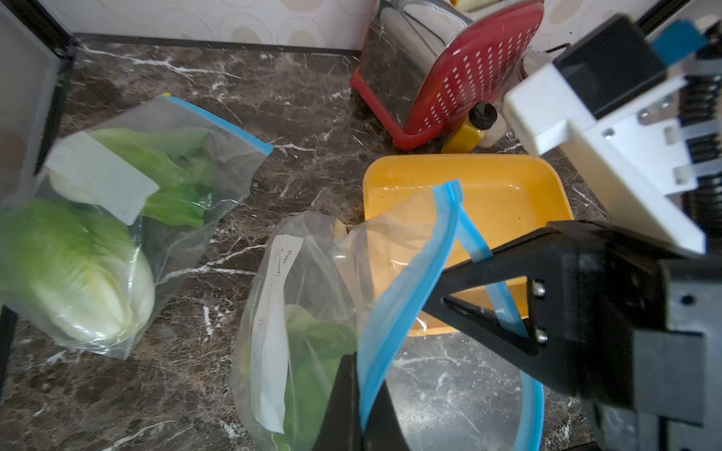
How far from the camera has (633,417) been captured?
85 millimetres

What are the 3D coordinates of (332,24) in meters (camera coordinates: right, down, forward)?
(-0.052, -0.382, 0.514)

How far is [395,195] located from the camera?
1.477 ft

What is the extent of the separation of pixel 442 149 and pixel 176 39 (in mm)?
547

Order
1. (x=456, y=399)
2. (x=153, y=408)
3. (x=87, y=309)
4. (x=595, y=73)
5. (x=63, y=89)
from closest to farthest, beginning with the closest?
(x=595, y=73) < (x=87, y=309) < (x=153, y=408) < (x=456, y=399) < (x=63, y=89)

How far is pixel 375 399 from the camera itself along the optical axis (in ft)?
0.232

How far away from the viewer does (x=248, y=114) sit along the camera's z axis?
0.454m

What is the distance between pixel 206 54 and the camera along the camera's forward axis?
0.475m

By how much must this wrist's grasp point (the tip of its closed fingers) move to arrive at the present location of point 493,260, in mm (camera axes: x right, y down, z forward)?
(69, -34, 34)

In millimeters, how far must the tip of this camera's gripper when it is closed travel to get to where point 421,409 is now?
354

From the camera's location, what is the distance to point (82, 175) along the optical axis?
28.7 centimetres

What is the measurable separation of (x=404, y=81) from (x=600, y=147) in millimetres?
340

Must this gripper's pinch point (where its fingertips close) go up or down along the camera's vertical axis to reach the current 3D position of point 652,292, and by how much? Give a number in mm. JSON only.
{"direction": "up", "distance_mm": 29}

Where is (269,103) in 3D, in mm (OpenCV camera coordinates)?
(-164, -210, 467)

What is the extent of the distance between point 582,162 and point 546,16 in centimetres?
67.2

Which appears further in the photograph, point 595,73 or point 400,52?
point 400,52

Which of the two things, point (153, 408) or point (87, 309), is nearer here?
point (87, 309)

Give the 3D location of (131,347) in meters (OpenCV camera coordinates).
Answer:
(-0.270, 0.137, 0.300)

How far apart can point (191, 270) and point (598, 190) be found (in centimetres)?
44.4

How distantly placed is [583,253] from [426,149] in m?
0.421

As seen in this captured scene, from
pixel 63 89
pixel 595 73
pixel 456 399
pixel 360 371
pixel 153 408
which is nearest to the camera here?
pixel 360 371

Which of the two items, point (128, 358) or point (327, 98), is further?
point (327, 98)

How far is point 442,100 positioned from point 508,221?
0.250m

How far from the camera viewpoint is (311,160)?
44.9cm

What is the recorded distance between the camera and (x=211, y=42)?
0.497m

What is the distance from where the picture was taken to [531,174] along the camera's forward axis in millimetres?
472

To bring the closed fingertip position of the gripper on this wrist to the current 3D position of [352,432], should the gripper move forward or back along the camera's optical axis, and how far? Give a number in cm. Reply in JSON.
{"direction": "back", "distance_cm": 3.2}
